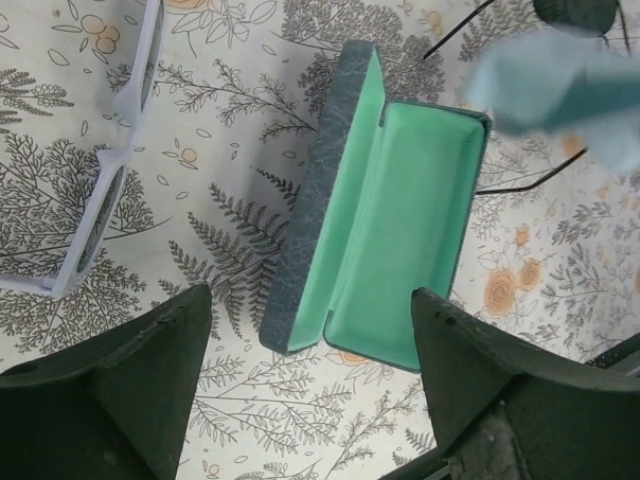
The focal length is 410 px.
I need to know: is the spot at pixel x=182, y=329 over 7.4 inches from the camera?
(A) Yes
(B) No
B
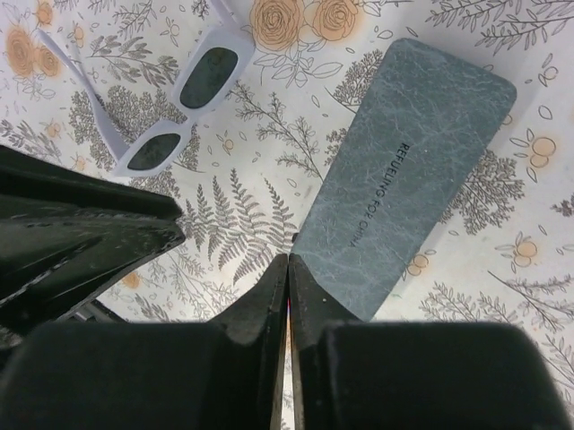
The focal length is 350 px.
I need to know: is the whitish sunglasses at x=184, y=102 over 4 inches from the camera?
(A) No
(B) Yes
B
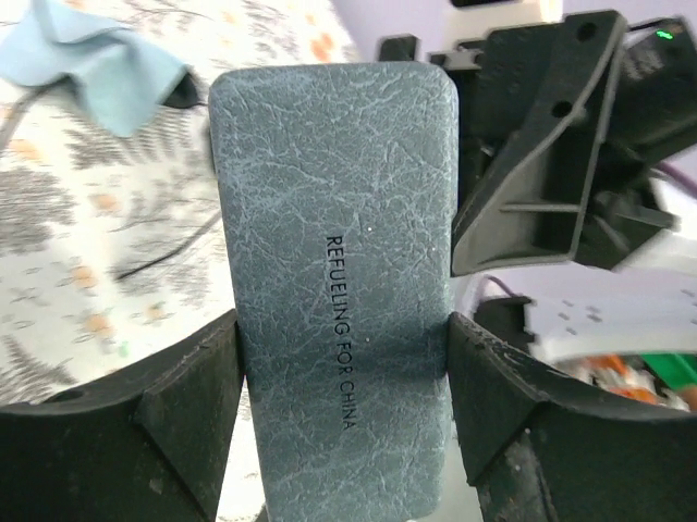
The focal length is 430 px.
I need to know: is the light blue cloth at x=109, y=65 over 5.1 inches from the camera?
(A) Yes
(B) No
A
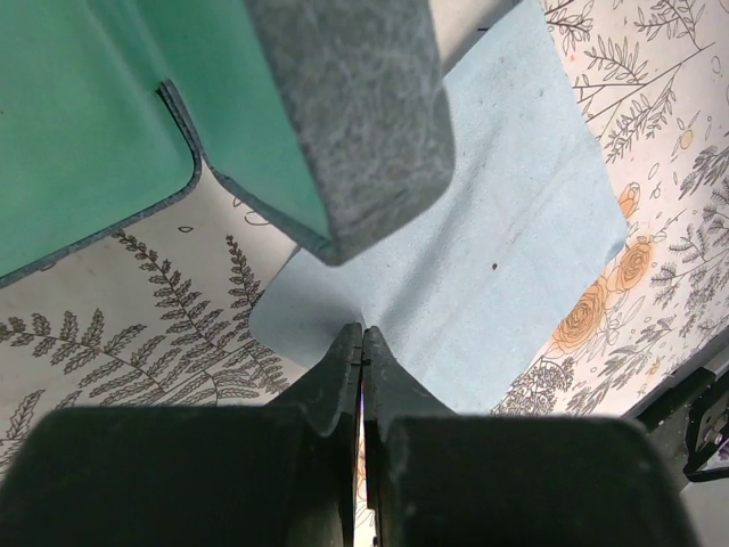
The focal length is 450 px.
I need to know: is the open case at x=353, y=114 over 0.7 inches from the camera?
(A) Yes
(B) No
A
